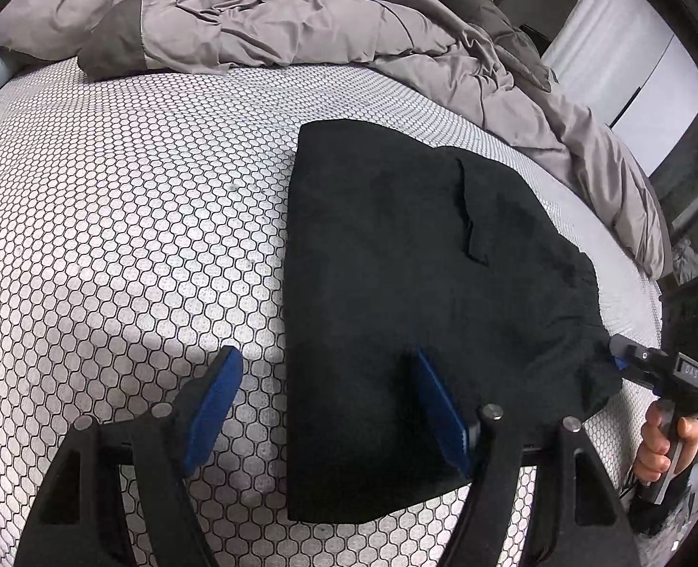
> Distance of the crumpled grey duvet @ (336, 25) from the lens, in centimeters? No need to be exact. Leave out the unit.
38
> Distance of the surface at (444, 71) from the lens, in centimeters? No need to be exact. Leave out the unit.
50
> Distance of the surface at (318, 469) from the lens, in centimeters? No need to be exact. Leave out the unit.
11
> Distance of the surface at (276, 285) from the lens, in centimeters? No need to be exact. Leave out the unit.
18
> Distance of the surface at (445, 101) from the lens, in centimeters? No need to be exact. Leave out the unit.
51
